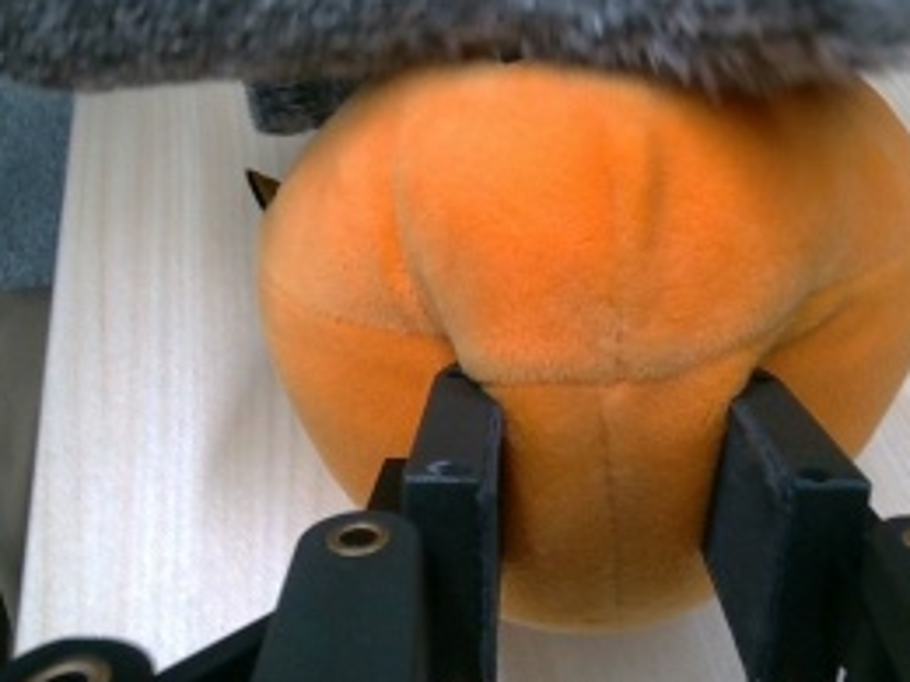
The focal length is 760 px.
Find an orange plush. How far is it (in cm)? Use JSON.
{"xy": [621, 239], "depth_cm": 7.6}
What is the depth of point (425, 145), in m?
0.08
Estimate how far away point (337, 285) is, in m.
0.09
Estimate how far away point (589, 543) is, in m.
0.09
